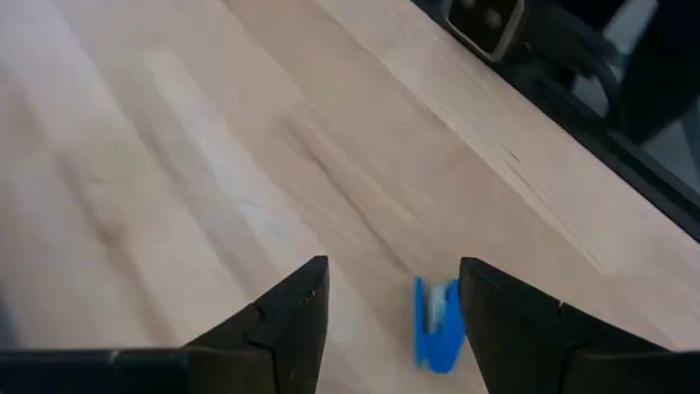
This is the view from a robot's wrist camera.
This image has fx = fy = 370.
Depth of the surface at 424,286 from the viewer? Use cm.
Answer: ~17.0 cm.
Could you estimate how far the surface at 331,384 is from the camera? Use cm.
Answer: ~16.1 cm.
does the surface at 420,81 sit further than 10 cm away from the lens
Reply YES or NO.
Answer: YES.
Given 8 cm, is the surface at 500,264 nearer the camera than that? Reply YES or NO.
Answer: NO.
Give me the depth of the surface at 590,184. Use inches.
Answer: ~7.0 in.
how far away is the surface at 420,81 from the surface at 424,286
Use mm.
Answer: ~113 mm.
